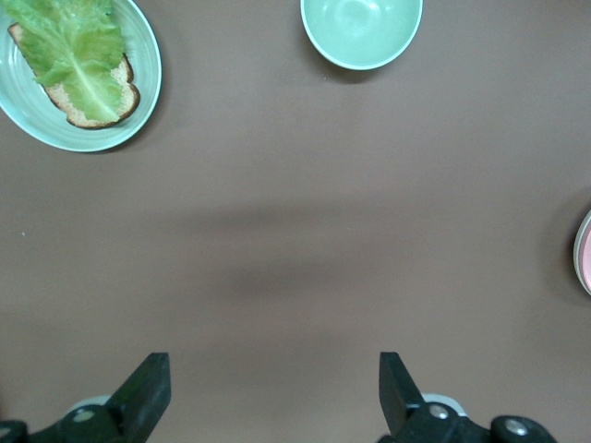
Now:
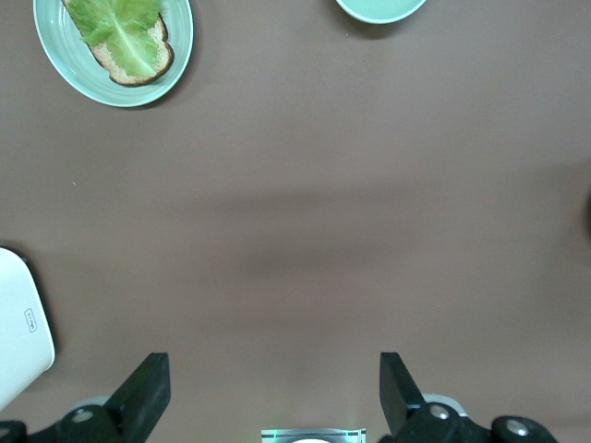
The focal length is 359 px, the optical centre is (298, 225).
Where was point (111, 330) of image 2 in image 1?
[64, 397]
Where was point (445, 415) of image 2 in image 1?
on the gripper
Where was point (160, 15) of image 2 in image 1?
[125, 55]
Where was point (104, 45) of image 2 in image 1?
[61, 86]
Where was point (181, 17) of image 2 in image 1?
[148, 58]
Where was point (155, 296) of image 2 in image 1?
[117, 356]
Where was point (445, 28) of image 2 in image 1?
[424, 73]
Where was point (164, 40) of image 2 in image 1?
[129, 81]
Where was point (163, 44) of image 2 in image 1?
[128, 86]
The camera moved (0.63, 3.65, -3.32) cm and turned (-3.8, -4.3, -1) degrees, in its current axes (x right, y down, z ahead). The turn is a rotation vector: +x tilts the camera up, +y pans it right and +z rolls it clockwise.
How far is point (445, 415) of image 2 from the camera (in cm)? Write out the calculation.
Match in image 1: it moves with the camera, so can't triangulate
Estimated depth: about 10.1 cm
